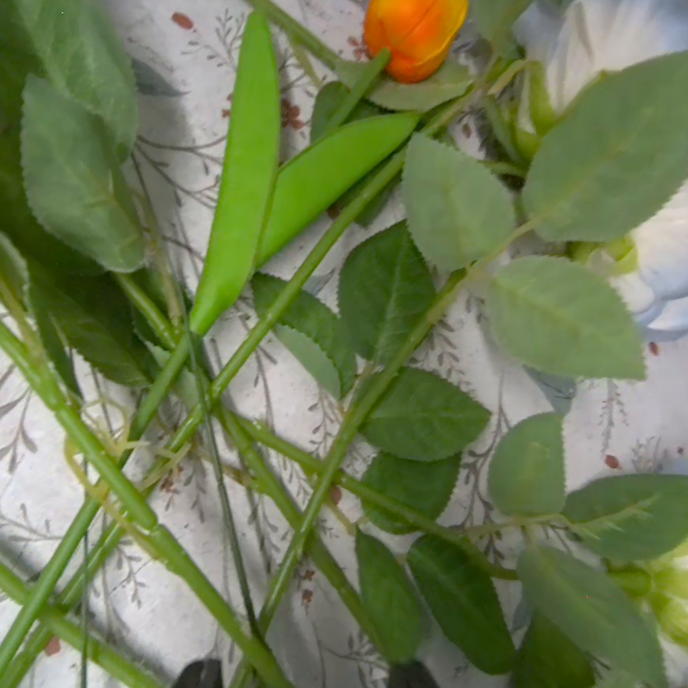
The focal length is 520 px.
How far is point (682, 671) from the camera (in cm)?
18.6
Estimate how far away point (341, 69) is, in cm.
20.3
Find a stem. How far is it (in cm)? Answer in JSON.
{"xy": [305, 38], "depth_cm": 20.7}
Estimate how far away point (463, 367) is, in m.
0.216
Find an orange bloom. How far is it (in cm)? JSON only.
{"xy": [420, 5], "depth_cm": 18.9}
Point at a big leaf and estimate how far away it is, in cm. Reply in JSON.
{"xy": [456, 588], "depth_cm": 18.6}
